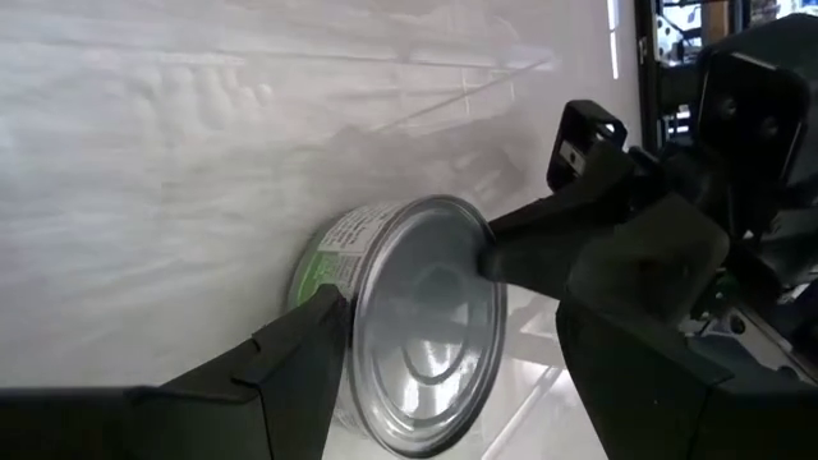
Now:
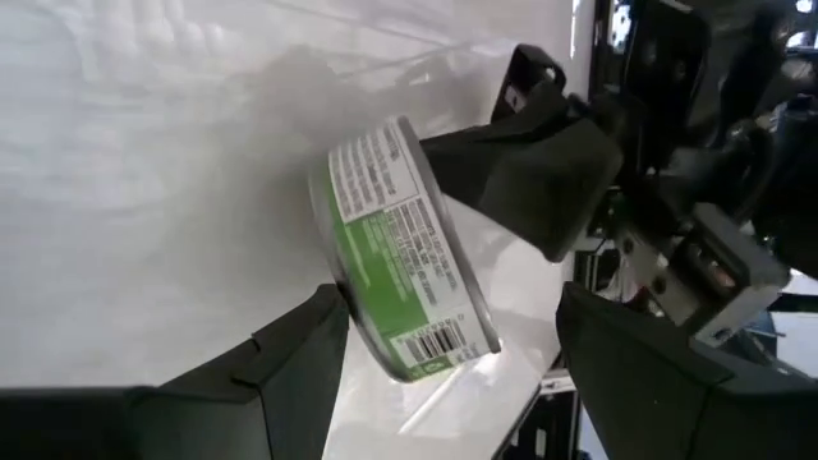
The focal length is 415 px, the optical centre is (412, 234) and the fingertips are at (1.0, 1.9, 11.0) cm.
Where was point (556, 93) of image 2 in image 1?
[617, 150]
